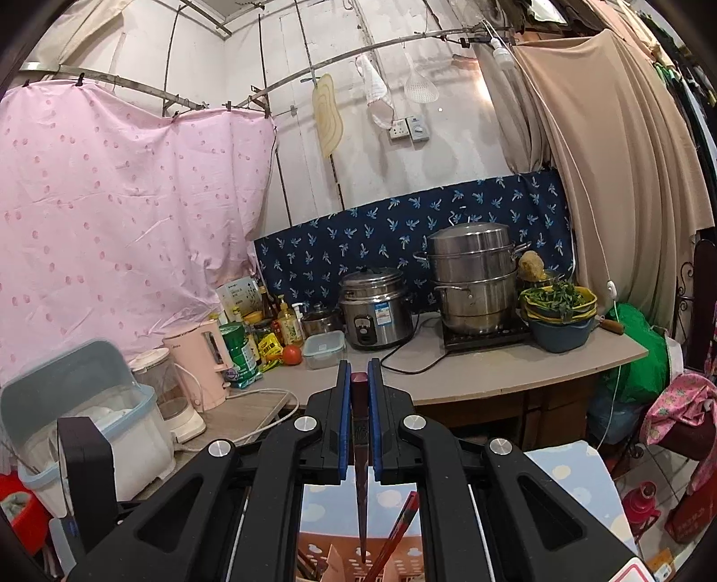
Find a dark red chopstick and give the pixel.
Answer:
[360,430]

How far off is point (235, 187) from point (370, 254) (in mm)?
689

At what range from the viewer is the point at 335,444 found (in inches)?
2.81

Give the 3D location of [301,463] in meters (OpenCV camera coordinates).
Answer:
(-0.016, 0.045, 0.066)

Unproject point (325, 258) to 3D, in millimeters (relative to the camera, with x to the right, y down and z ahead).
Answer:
(-159, -189, 1235)

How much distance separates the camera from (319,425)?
76 mm

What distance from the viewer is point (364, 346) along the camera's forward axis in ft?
3.155

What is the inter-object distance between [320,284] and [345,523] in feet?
3.445

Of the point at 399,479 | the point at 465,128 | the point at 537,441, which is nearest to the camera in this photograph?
the point at 399,479

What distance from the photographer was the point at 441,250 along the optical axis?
79.2cm

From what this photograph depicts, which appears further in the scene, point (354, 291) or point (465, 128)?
point (465, 128)

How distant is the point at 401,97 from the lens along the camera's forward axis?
1.048 metres

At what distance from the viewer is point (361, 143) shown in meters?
1.153

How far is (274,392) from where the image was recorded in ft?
2.450

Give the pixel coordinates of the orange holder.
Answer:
[314,549]

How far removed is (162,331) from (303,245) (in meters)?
0.723

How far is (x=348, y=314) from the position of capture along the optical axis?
96.8 cm

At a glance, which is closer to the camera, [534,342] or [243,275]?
[534,342]

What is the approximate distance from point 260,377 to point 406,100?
134.8 cm
